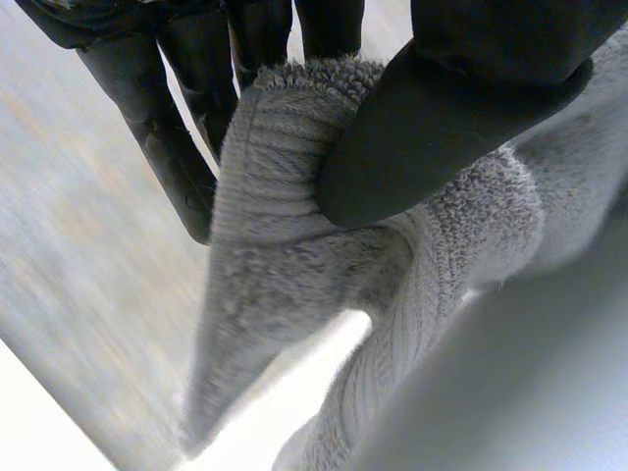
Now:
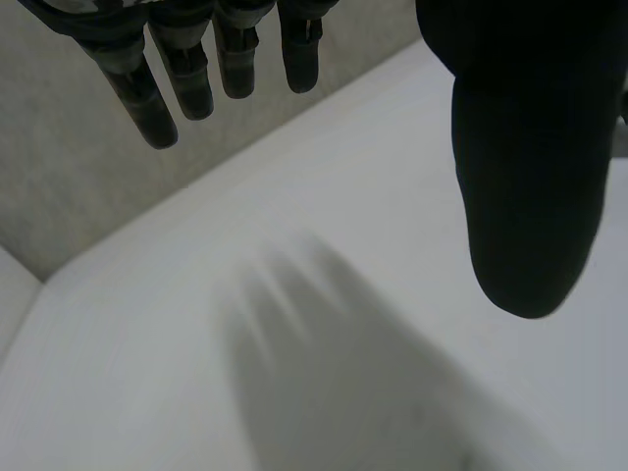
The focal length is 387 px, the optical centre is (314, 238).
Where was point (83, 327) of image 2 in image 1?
out of view
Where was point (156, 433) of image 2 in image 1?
out of view
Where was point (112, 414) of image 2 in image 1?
out of view
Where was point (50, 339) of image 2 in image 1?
out of view
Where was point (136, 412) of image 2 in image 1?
out of view
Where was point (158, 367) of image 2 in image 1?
out of view
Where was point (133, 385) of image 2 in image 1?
out of view
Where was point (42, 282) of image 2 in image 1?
out of view
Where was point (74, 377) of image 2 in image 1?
out of view
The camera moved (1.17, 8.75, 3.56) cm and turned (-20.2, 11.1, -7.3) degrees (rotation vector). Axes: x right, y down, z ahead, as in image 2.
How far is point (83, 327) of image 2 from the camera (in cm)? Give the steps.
Same point in image 1: out of view, so can't triangulate
Depth by eye ≈ 40.7 cm
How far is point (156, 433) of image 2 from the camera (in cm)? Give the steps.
Same point in image 1: out of view, so can't triangulate
Depth by eye ≈ 25.5 cm
